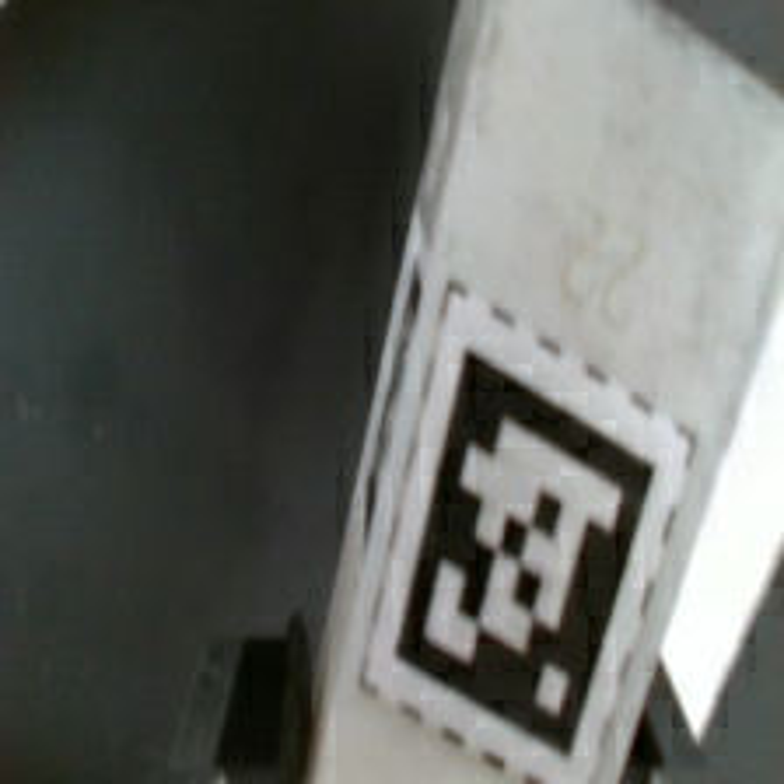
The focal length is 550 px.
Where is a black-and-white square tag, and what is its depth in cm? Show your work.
Position in the image: (537, 505)
Edge pixels: (399, 512), (657, 577)
Size in the image = √((657 − 399)² + (577 − 512)²) = 266 px
Actual size ≈ 3.0 cm
Depth = focal length × actual size ÷ size in the image = 550 × 3.0 ÷ 266 = 6.2 cm
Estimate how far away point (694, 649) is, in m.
0.117
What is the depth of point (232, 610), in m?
0.135
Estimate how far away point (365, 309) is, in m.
0.123
